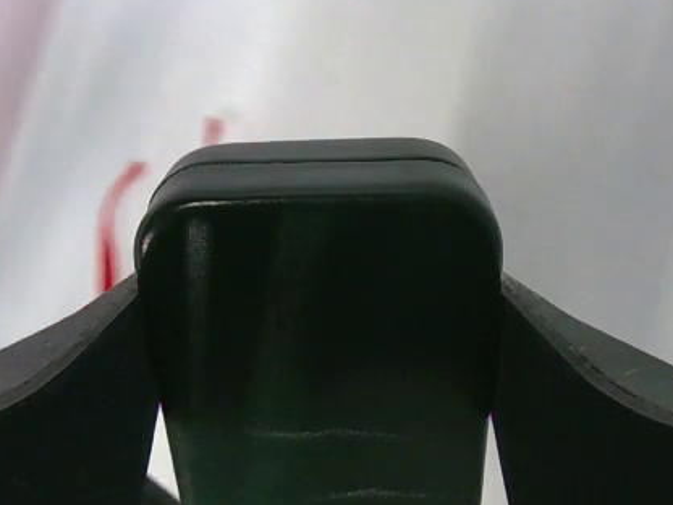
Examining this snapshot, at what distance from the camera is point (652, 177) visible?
342 mm

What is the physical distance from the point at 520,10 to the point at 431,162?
0.320 metres

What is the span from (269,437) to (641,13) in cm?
33.7

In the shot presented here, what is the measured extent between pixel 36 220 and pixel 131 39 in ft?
0.751

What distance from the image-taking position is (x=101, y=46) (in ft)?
2.204

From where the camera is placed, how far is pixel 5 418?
0.072m

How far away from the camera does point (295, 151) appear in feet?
0.439

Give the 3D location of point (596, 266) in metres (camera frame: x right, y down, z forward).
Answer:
(0.144, 0.007, 0.354)

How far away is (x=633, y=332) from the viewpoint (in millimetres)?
340

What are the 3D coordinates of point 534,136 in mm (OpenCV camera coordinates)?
(121, -71, 383)

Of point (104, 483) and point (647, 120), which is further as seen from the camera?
point (647, 120)

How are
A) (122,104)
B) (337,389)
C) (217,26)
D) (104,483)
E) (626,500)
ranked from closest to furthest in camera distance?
(626,500)
(104,483)
(337,389)
(217,26)
(122,104)

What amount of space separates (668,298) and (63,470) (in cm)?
32.1

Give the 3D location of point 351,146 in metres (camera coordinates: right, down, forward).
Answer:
(0.003, -0.023, 0.135)

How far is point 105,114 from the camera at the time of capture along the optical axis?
649 mm

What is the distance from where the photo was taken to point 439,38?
1.409 feet

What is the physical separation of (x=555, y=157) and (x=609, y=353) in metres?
0.303

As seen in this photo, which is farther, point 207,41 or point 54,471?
point 207,41

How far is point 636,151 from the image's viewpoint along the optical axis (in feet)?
1.141

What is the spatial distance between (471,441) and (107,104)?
24.04 inches

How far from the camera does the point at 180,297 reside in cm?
12.3

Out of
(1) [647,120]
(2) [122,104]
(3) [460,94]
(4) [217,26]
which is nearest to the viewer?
(1) [647,120]

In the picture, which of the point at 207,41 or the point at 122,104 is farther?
the point at 122,104
